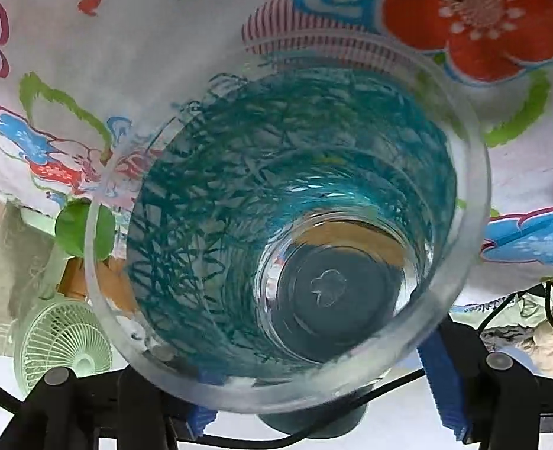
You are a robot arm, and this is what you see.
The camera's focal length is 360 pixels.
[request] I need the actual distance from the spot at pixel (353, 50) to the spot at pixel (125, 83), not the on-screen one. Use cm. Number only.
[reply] 8.0
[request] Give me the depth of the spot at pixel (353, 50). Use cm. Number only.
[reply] 7.1
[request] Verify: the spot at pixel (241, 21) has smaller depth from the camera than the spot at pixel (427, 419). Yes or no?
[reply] Yes
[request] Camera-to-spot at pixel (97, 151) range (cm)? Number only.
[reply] 17.7
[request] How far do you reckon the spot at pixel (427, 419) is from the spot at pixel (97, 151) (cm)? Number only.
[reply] 158.0
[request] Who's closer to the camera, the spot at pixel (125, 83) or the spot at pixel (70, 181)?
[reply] spot at pixel (125, 83)
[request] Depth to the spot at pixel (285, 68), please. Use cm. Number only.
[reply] 8.0
